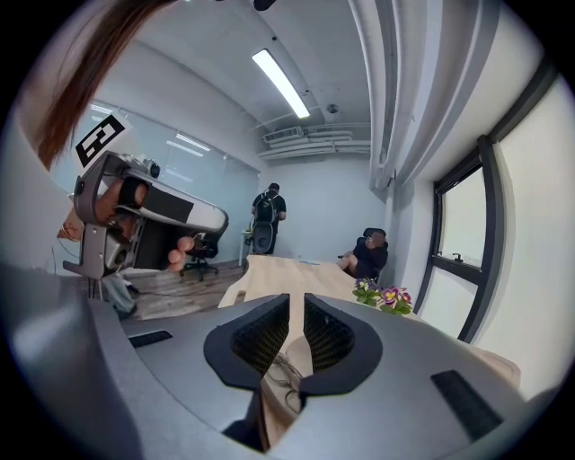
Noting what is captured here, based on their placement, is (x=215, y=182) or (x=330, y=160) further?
(x=330, y=160)

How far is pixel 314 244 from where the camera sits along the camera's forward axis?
2.84 m

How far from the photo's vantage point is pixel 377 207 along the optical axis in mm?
2308

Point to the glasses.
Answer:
(286, 378)

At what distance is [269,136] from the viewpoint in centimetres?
265.2

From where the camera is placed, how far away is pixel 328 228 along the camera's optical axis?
2.73 meters

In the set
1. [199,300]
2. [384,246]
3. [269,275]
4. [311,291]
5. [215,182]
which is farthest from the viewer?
[215,182]

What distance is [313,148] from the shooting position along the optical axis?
2612mm

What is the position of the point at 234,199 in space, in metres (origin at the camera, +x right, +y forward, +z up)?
(-1.319, 2.890, 0.630)

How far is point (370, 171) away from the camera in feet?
5.75

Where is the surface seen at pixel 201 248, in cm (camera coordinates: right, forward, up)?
(-139.2, 184.5, -31.6)

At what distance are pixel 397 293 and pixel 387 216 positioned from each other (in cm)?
199.1

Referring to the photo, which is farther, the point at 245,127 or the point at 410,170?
the point at 245,127

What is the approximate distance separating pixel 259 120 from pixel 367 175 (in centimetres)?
271.5

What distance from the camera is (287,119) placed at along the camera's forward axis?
252.3 cm

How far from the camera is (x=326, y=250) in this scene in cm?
272.1

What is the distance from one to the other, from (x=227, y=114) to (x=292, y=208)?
8.441ft

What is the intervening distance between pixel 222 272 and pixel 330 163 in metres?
3.12
